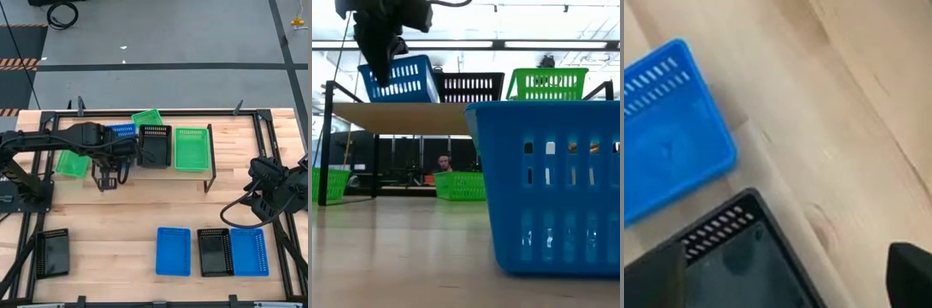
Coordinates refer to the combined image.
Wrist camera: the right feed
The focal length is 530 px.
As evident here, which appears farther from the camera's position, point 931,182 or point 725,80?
point 725,80

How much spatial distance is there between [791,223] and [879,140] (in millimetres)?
98

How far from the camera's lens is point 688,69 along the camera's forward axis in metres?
0.449

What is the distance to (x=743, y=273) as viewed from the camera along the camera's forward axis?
429mm

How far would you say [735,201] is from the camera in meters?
0.393

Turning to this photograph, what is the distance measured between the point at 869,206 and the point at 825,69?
12.3 centimetres

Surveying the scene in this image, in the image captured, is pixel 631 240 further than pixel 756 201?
Yes

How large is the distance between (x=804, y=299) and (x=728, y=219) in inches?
3.43

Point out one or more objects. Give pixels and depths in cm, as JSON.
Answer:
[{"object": "black basket", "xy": [741, 284], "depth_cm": 42.8}]

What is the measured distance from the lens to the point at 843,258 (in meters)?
0.417

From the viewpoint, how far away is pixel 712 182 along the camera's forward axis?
0.453 meters

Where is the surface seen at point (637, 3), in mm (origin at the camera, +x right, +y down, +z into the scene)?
(-137, -146, 508)

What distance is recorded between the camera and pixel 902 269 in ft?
0.325

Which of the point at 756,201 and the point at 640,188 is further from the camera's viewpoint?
the point at 640,188

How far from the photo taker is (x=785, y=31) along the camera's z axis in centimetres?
46.6

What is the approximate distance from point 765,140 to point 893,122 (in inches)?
4.20

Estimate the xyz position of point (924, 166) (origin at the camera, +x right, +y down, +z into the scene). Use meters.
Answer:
(0.114, 0.010, 0.416)

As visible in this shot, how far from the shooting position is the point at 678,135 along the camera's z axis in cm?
47.0
